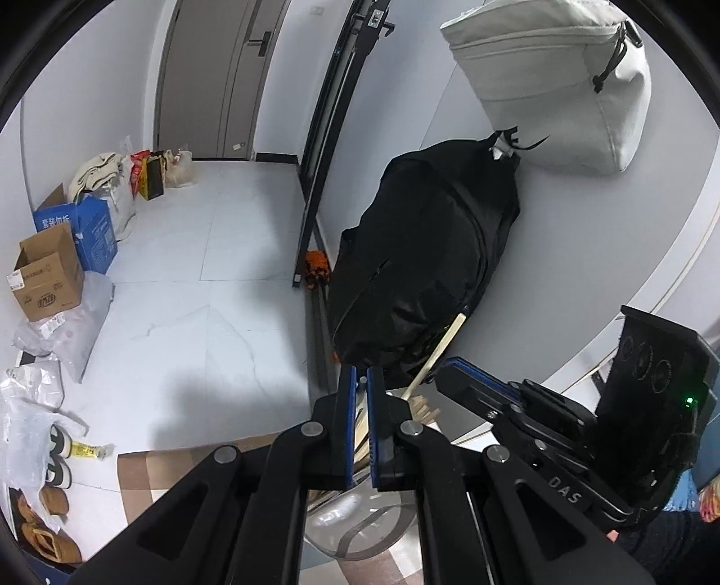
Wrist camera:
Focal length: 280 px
Given 25 centimeters, is the black backpack located at (423, 257) nearer the camera than that?
Answer: no
Is the white tiled floor located at (198, 293) more in the foreground than the table located at (149, 473)?
Answer: no
what is distance of the spot at (551, 463) to the camera
Give it in cm.
Answer: ~8.1 centimeters
please estimate depth for the spot at (139, 231)
Give it in cm.
Answer: ~99.1 centimeters
Could you estimate how far the spot at (556, 281) is from the camera? Give it in cm.
Answer: ~28.9 centimeters
